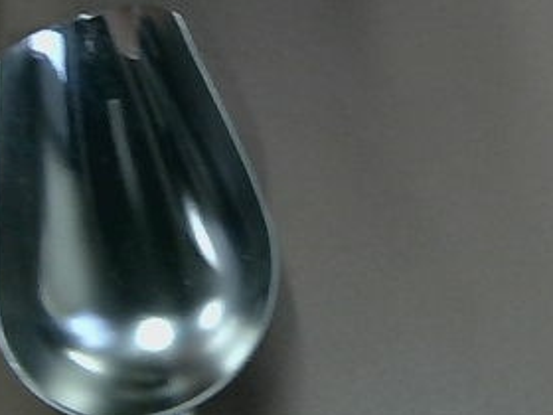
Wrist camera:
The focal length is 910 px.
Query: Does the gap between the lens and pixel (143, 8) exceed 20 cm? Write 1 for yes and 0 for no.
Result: 1
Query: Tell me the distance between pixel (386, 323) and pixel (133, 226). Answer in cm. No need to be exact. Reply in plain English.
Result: The vector from pixel (386, 323) to pixel (133, 226) has a length of 10 cm.
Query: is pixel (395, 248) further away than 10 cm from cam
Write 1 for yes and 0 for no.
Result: 1
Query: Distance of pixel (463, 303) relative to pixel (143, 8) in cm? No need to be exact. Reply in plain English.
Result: Measured point to point, pixel (143, 8) and pixel (463, 303) are 16 cm apart.
